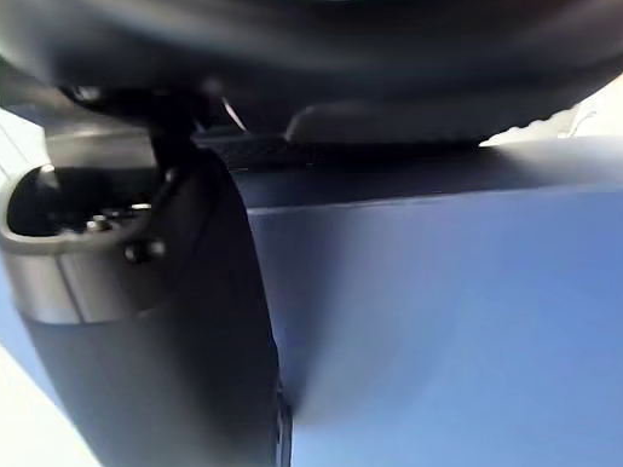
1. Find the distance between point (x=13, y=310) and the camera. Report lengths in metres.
Point (x=13, y=310) sits about 0.110 metres away.
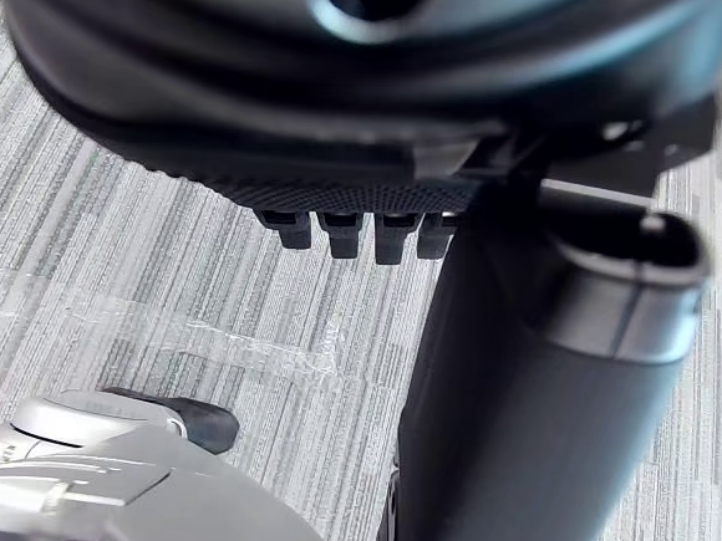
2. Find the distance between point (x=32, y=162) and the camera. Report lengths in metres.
Point (x=32, y=162) sits about 0.569 metres away.
